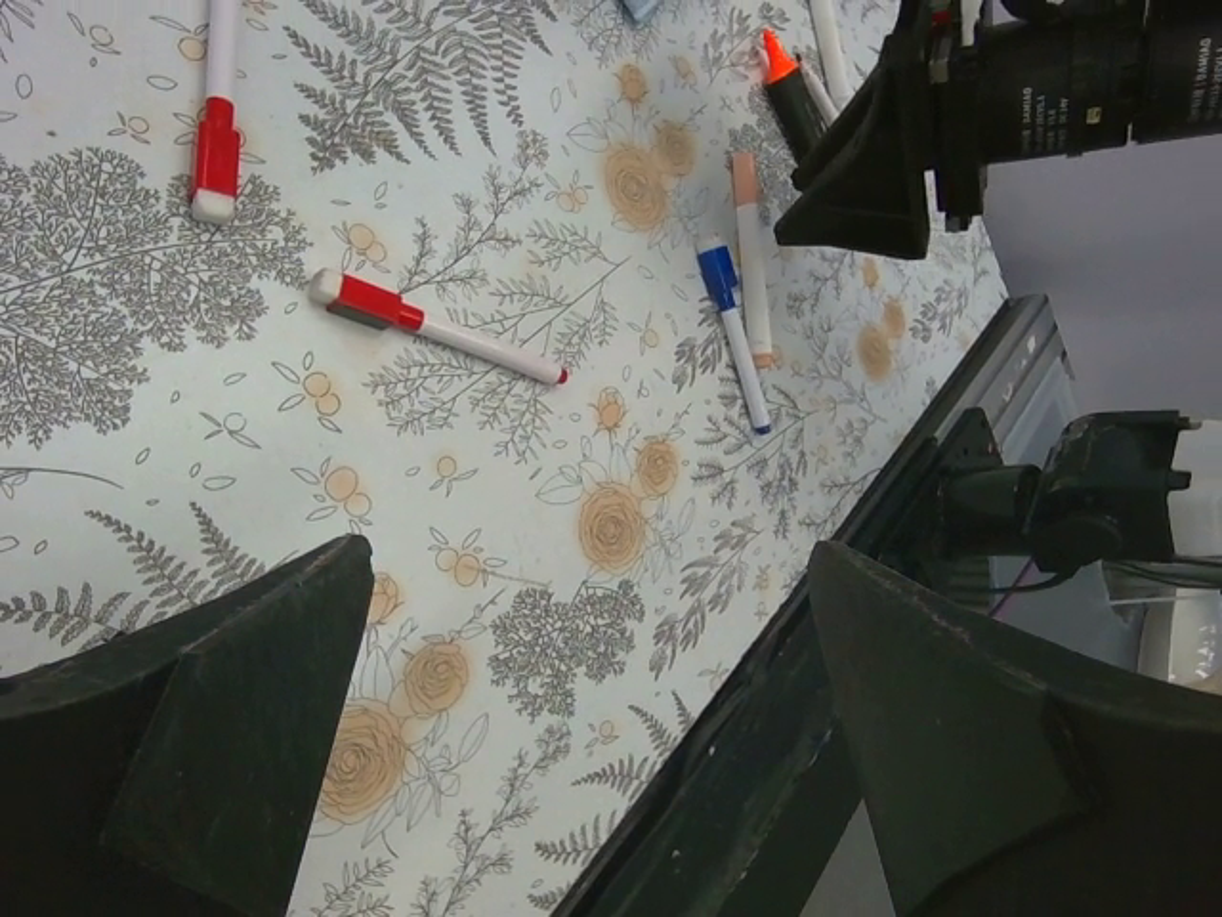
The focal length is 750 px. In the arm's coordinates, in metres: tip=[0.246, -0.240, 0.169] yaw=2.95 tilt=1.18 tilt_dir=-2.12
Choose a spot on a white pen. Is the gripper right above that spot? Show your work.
White pen: pixel (715, 262)
Where the gripper would land: (321, 570)
Error right in the image ≈ 0.188 m
Error up in the image ≈ 0.164 m
Image right, in the arm's axes = (cos(yaw), sin(yaw)) = (cos(2.95), sin(2.95)) = (-0.982, 0.190)
Image up, in the arm's axes = (-sin(yaw), cos(yaw)) = (-0.190, -0.982)
Move = error right × image right + error up × image up = 0.188 × (-0.982, 0.190) + 0.164 × (-0.190, -0.982) = (-0.216, -0.125) m
New position = tip + move = (0.246, -0.240) + (-0.216, -0.125) = (0.030, -0.365) m
Distance to move = √((-0.216)² + (-0.125)²) = 0.250 m
Lined up (within 0.02 m)? 0.250 ≥ 0.02, so no
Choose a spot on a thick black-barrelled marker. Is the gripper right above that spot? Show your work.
Thick black-barrelled marker: pixel (791, 100)
Where the gripper would land: (321, 570)
Error right in the image ≈ 0.253 m
Error up in the image ≈ 0.286 m
Image right, in the arm's axes = (cos(yaw), sin(yaw)) = (cos(2.95), sin(2.95)) = (-0.982, 0.190)
Image up, in the arm's axes = (-sin(yaw), cos(yaw)) = (-0.190, -0.982)
Move = error right × image right + error up × image up = 0.253 × (-0.982, 0.190) + 0.286 × (-0.190, -0.982) = (-0.303, -0.233) m
New position = tip + move = (0.246, -0.240) + (-0.303, -0.233) = (-0.057, -0.473) m
Distance to move = √((-0.303)² + (-0.233)²) = 0.382 m
Lined up (within 0.02 m)? 0.382 ≥ 0.02, so no
